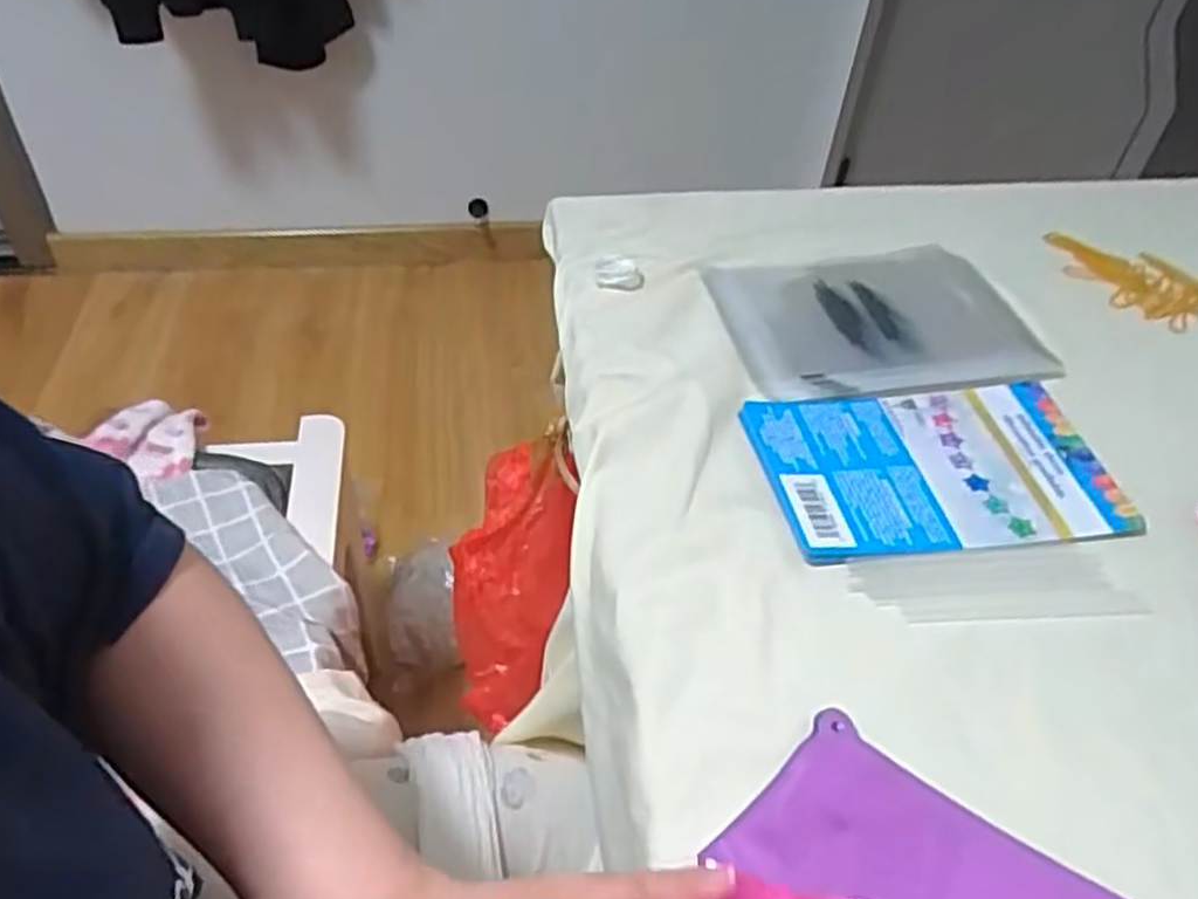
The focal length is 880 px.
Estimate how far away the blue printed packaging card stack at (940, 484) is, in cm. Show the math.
Endpoints: (740, 410), (1143, 530)
Real size ≈ 23.2 cm
Size in pixels = √((1143 - 740)² + (530 - 410)²) = 420 px
Distance = focal length · real size / size in pixels = 880 · 23.2 / 420 = 48.6 cm
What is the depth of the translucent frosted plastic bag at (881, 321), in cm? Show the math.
Endpoints: (701, 273), (1062, 375)
Real size ≈ 24.6 cm
Size in pixels = √((1062 - 701)² + (375 - 273)²) = 375 px
Distance = focal length · real size / size in pixels = 880 · 24.6 / 375 = 57.7 cm
